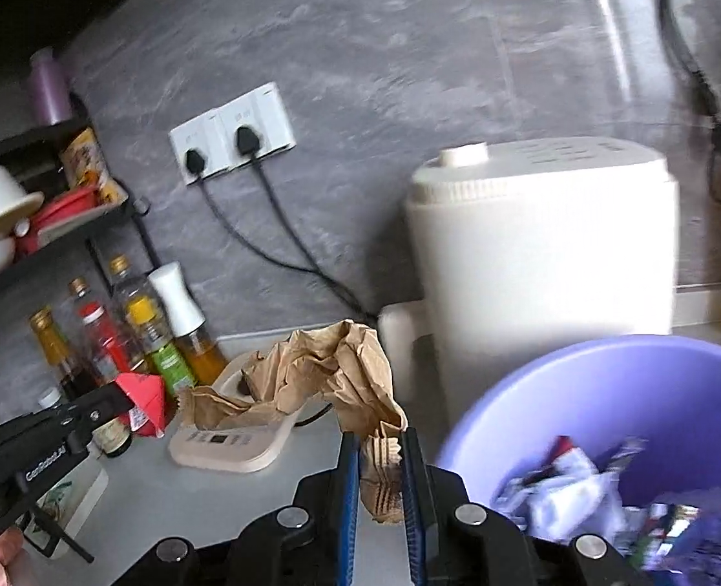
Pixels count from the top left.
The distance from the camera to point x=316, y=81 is 41.9 cm.
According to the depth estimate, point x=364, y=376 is 13.2 cm from the camera.
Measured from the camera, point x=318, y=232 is 51.0 cm away.
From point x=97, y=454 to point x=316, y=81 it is 62.8 cm.
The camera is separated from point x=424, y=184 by 24.7 cm.
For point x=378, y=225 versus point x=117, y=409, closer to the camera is point x=117, y=409.
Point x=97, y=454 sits 49.9 cm from the camera.
